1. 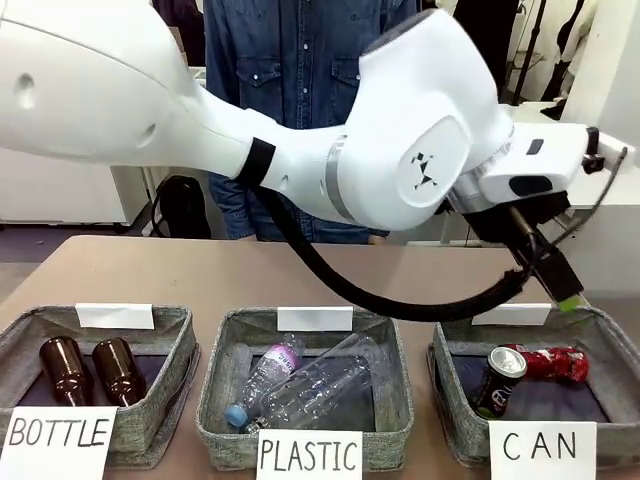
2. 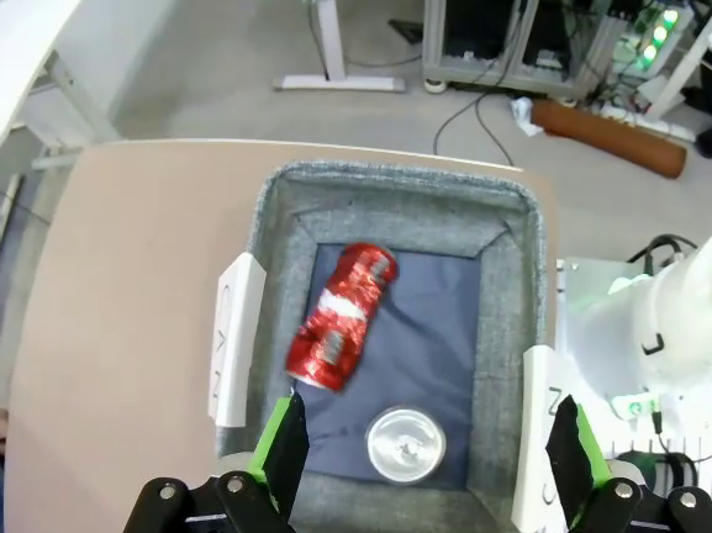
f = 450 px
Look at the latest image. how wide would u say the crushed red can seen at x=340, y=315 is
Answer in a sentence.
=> The crushed red can seen at x=340, y=315 has a width of 4.8 cm.
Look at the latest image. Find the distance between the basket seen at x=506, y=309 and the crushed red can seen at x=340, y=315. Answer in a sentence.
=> As the crow flies, the basket seen at x=506, y=309 to the crushed red can seen at x=340, y=315 is 14.6 cm.
